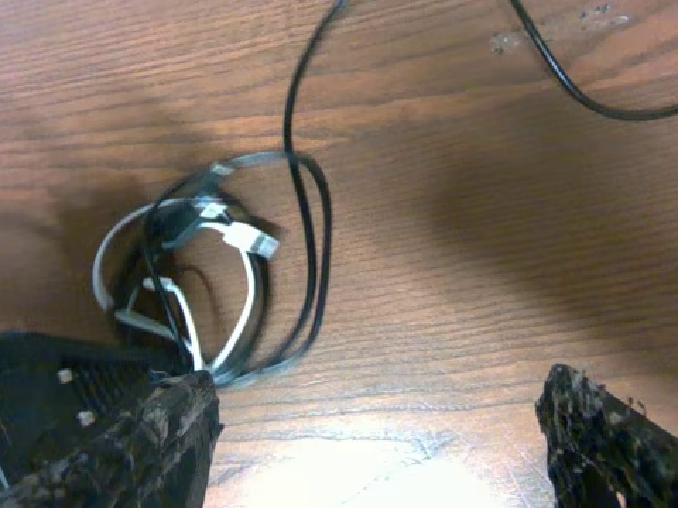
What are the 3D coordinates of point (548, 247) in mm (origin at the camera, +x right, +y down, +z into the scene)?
(117, -3, 247)

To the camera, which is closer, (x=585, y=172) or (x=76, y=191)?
(x=585, y=172)

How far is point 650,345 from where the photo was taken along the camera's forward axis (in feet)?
0.741

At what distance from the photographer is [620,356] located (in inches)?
8.97

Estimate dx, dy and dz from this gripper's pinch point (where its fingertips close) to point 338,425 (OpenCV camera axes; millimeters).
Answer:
(-7, 60, 158)

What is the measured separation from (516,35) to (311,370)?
0.782 feet

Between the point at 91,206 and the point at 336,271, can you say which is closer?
the point at 336,271

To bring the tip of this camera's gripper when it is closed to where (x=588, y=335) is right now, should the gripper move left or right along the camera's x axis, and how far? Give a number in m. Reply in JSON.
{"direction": "right", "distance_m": 0.126}

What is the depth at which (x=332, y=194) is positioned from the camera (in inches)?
11.07

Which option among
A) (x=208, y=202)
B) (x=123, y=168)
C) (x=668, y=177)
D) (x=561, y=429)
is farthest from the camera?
(x=123, y=168)

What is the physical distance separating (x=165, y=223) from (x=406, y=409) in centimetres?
18.7

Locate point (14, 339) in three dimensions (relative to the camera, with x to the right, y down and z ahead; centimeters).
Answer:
(-12.9, 3.4, 19.1)

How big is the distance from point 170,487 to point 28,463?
0.112m

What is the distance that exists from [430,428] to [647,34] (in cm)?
26.3

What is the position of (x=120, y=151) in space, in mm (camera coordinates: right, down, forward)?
(-147, -69, 320)

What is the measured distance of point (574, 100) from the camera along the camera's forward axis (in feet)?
0.854

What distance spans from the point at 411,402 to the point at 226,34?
0.271m

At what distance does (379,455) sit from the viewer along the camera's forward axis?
0.245 meters

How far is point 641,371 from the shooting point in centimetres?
22.4

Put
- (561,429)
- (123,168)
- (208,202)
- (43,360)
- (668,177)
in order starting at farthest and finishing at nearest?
1. (123,168)
2. (208,202)
3. (668,177)
4. (43,360)
5. (561,429)

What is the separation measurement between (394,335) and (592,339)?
0.345 ft

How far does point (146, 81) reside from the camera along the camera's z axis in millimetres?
328

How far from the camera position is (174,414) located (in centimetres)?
8.8

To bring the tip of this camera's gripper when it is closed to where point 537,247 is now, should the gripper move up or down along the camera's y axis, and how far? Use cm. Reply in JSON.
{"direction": "up", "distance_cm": 3.8}

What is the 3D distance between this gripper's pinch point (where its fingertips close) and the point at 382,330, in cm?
16.4

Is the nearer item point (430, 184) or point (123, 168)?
point (430, 184)

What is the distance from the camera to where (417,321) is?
10.03 inches
